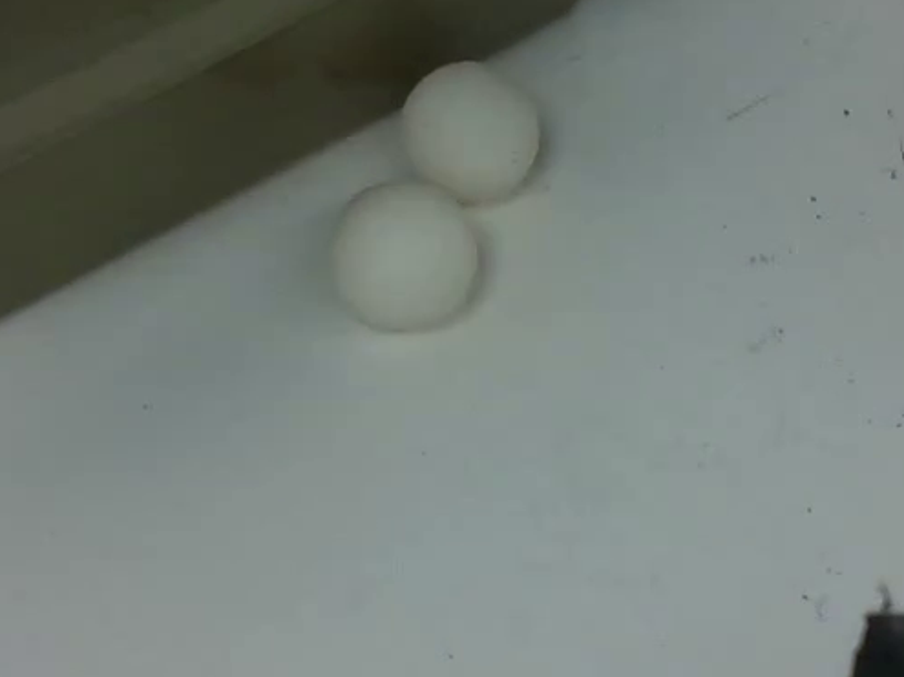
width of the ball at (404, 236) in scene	3.8 centimetres.
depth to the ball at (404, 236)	42.4 centimetres.
